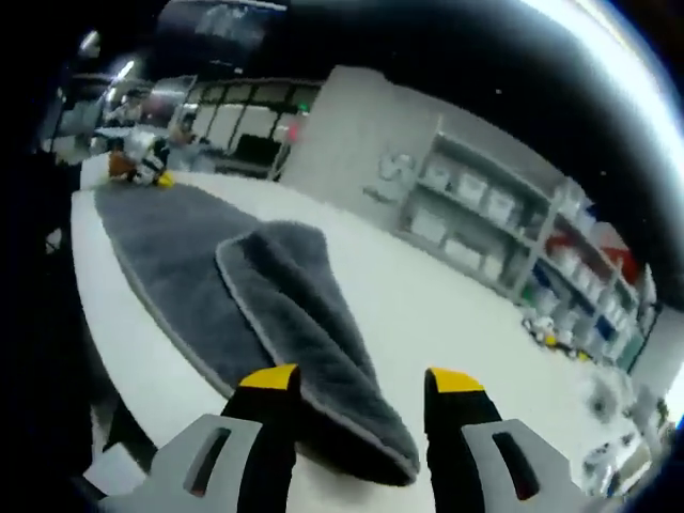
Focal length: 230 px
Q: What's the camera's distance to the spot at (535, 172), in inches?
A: 83.7
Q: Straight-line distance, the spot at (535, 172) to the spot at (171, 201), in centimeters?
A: 347.4
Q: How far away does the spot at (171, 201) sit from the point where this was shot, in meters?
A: 0.340
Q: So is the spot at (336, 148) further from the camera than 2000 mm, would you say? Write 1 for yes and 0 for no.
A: 1
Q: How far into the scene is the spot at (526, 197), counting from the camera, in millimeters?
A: 2058
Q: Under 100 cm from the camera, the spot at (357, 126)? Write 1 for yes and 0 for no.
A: 0
